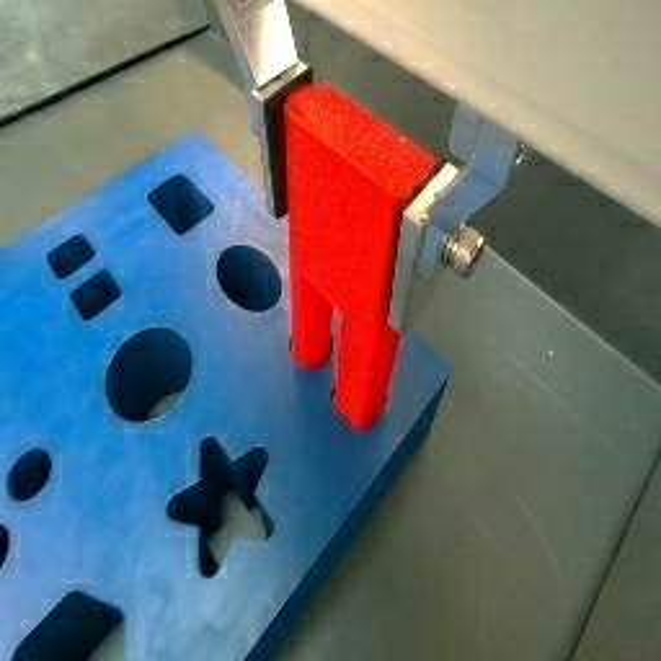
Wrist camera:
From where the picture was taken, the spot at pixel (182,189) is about 286 mm away.
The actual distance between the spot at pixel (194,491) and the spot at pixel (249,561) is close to 36 mm.
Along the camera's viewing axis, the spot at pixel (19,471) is 183 mm out.
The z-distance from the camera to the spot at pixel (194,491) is 180 mm.
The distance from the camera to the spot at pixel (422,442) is 241 mm.
